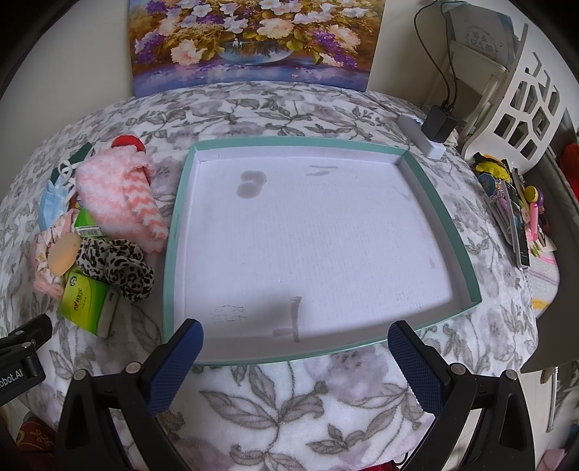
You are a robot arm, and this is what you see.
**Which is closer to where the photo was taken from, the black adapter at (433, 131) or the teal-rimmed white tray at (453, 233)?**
That would be the teal-rimmed white tray.

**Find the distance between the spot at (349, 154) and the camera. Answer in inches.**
About 10.8 in.

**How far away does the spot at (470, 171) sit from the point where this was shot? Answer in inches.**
It's about 13.9 in away.

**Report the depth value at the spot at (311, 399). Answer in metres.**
Estimated at 0.146 m.

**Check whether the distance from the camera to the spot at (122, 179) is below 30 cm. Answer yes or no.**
yes

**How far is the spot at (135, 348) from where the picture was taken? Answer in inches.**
Depth: 5.6 in.

